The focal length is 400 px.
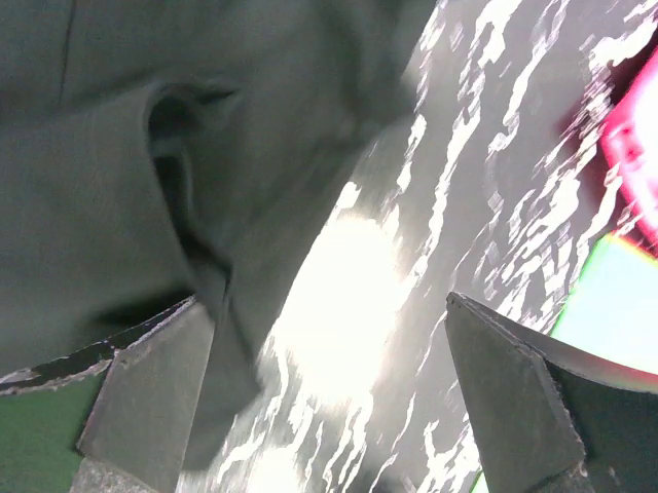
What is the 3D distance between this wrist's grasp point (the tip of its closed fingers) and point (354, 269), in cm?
14.5

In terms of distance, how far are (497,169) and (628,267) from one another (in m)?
0.20

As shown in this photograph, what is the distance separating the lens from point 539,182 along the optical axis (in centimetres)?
33.2

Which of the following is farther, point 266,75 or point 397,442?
point 397,442

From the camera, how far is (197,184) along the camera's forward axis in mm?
241

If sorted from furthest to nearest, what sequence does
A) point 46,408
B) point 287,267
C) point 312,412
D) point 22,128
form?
point 312,412 > point 287,267 > point 22,128 > point 46,408

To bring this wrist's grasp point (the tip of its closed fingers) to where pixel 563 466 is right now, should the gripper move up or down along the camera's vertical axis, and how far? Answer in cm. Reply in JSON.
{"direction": "down", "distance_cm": 2.1}

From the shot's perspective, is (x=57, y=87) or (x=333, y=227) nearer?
(x=57, y=87)

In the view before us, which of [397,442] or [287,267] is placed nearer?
[287,267]

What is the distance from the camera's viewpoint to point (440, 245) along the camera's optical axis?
1.030 ft

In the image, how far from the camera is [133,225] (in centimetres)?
23.2

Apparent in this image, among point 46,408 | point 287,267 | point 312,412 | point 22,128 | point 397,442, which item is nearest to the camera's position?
point 46,408

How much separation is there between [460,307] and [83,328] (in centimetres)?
21.8

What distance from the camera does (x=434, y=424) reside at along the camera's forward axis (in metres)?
0.36

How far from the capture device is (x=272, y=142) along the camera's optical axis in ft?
0.82

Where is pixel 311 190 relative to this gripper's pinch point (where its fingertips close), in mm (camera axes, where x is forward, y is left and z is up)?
(118, 13, 59)

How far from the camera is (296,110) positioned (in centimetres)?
25.1

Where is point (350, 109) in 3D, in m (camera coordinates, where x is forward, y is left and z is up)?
(0.263, -0.011, 0.093)

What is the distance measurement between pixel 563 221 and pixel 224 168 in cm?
29.1

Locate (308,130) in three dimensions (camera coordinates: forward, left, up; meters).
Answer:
(0.257, 0.015, 0.077)

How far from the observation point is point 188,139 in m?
0.23

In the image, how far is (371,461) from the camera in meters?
0.34

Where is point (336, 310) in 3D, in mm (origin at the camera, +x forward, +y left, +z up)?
(296, -3, -44)

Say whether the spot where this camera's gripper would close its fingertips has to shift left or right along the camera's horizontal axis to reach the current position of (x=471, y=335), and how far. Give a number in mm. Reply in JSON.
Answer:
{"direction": "right", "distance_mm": 44}

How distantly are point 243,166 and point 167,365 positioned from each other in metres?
0.16

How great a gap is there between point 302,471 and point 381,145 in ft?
0.86

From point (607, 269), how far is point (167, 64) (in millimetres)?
412
